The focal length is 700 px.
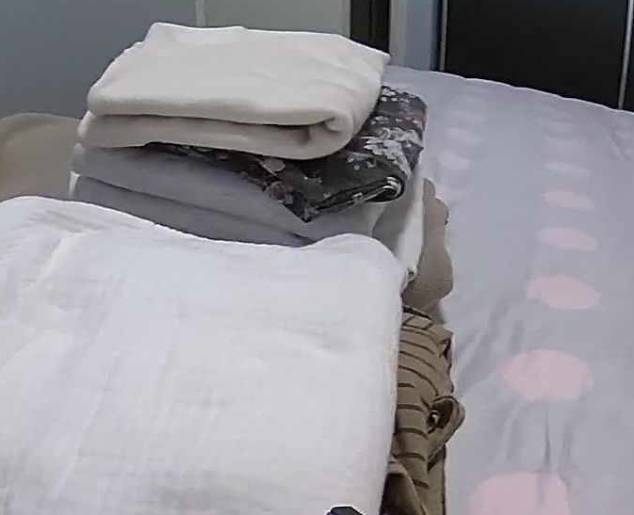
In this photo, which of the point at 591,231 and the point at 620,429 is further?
the point at 591,231

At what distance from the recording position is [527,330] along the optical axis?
0.574 meters

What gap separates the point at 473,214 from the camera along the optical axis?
2.612 feet

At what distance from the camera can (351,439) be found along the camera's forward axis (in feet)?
0.712

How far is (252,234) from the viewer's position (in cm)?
49.6

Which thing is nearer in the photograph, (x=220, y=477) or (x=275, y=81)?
(x=220, y=477)

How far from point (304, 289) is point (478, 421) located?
21.8 cm

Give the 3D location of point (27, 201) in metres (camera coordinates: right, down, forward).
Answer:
(-0.158, -0.034, 0.363)

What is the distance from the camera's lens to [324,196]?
462mm

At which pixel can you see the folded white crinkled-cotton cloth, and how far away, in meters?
(119, 422), 0.222 meters

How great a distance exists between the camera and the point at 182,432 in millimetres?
218

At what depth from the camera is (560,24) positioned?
2166mm

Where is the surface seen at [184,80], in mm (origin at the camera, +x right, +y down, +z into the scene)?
(-91, -129, 486)

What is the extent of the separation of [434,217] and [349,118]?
0.114m

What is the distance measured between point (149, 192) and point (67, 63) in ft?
5.693

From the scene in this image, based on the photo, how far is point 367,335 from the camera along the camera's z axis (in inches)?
10.55

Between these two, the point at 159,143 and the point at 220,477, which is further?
the point at 159,143

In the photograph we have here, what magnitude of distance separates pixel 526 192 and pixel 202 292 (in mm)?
677
